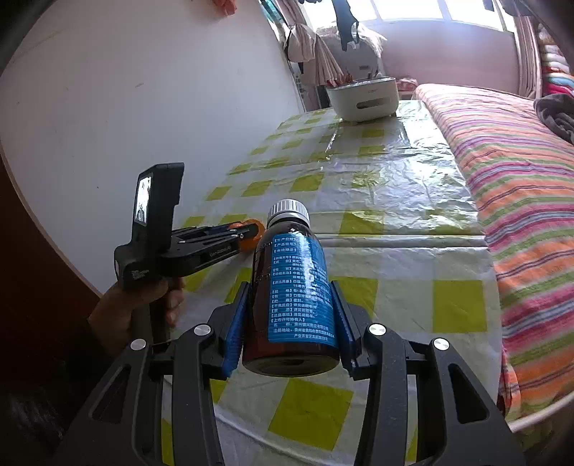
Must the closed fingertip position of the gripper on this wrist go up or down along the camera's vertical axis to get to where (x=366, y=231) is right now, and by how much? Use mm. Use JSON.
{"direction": "up", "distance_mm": 40}

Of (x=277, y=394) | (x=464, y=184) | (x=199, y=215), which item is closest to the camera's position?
(x=277, y=394)

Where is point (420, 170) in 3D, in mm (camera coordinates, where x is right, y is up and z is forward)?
(221, 108, 311)

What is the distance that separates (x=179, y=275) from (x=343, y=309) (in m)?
0.148

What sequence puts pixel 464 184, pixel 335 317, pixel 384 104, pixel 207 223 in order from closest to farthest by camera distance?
pixel 335 317 < pixel 464 184 < pixel 207 223 < pixel 384 104

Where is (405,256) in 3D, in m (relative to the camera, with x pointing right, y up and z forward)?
(0.125, -0.024, 0.211)

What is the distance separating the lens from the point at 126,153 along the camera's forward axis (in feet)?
1.558

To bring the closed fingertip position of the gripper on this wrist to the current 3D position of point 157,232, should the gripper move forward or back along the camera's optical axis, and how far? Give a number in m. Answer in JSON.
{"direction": "forward", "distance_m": 0.041}

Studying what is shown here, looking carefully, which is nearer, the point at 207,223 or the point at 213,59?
the point at 207,223

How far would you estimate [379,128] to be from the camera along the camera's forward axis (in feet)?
1.617

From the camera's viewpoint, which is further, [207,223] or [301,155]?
[301,155]

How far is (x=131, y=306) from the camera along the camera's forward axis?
0.520ft

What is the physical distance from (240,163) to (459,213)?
1.821 ft

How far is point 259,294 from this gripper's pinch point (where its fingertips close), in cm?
3.7

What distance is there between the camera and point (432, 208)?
0.244 m

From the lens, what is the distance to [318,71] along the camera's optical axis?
1.264 m

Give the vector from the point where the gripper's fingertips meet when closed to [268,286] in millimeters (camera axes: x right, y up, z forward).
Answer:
(-10, 14, -34)

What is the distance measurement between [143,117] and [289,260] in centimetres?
70.2

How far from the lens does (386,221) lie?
0.258 meters

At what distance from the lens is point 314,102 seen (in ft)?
5.127

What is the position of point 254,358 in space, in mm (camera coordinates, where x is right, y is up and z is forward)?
(-13, -49, 77)

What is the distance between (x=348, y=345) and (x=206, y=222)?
15.57 inches

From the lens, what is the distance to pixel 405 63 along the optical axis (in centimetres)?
149.4

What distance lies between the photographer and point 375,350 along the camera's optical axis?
68 mm

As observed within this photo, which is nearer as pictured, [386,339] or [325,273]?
[386,339]

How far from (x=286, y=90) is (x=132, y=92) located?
98.1 cm

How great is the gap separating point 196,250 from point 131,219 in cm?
49.9
